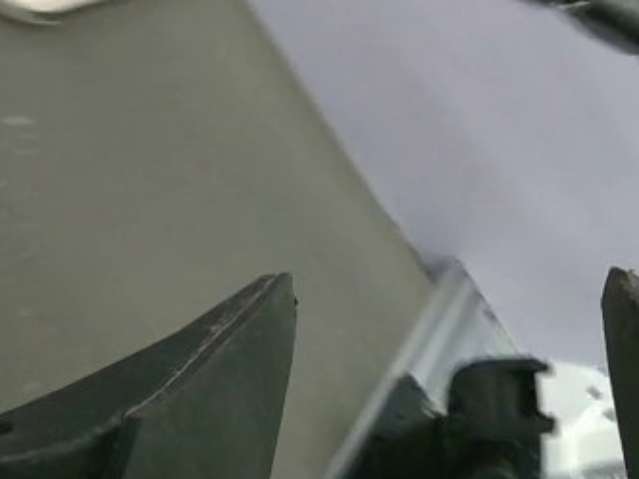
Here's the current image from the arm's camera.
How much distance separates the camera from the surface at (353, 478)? The depth is 56.3cm.
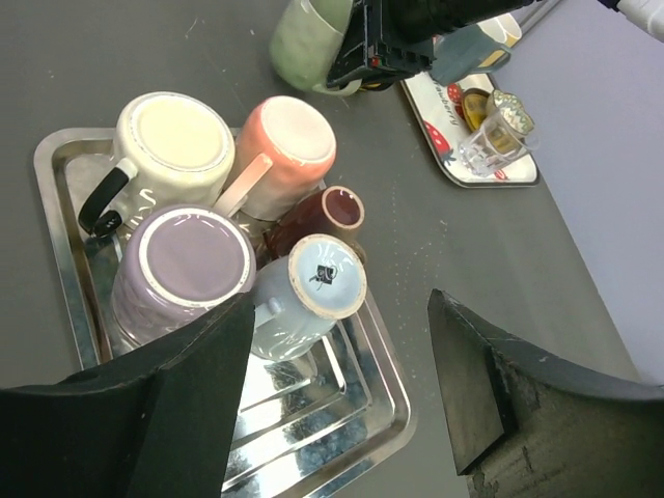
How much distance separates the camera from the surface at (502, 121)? The depth is 58.0cm.
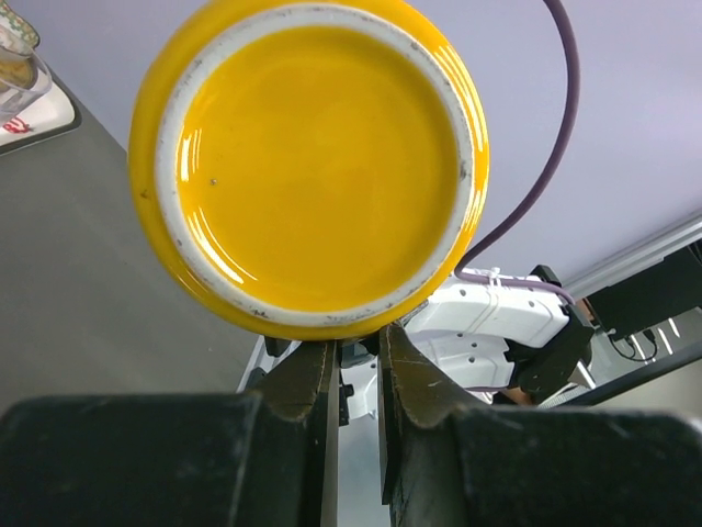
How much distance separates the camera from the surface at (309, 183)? The depth is 9.3cm.
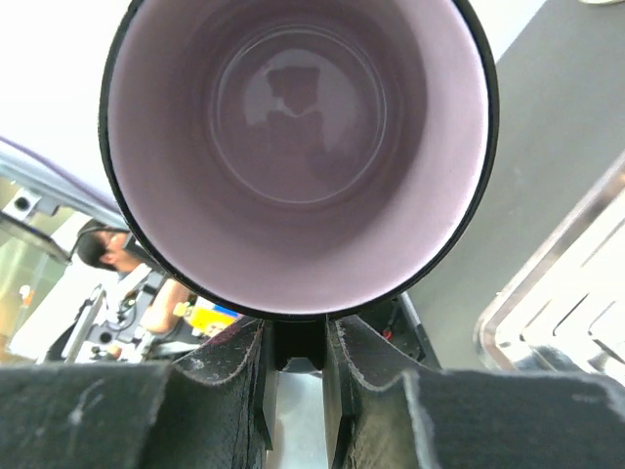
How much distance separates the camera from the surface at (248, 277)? The depth is 10.8cm.
